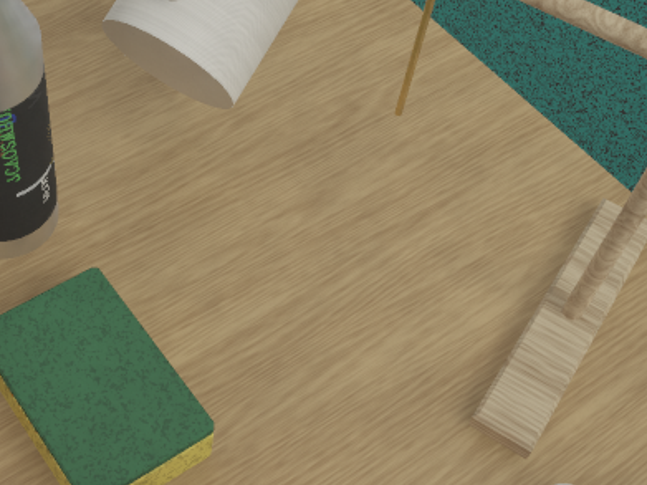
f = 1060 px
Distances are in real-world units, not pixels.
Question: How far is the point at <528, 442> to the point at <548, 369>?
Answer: Roughly 4.1cm.

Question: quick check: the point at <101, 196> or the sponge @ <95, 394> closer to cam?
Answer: The sponge @ <95, 394>.

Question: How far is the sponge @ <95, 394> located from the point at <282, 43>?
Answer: Roughly 27.4cm.

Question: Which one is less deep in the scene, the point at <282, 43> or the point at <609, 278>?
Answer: The point at <609, 278>.

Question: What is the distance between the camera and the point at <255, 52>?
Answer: Roughly 51.5cm.

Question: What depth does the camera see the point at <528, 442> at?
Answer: Roughly 49.5cm.

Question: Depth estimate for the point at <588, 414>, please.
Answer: Roughly 52.2cm.

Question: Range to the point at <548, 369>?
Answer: Roughly 51.9cm.

